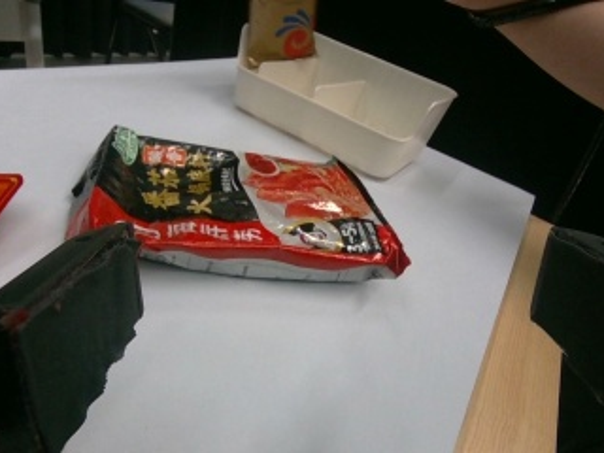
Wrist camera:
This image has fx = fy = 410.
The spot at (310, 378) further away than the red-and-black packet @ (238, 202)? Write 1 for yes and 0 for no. 0
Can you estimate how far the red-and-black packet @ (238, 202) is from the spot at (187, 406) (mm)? 140 mm.
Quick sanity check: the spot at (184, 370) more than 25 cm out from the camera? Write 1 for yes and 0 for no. 0
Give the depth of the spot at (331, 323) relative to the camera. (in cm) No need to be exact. 25 cm.
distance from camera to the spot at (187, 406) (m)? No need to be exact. 0.18 m.
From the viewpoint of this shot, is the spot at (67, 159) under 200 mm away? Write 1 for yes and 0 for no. 0
